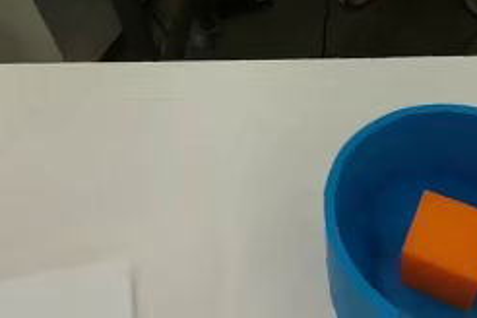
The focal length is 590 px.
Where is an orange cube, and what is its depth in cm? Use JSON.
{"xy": [452, 235], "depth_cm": 39.0}
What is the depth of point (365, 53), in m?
1.752
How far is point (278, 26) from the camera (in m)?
1.851
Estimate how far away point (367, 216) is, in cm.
44.1
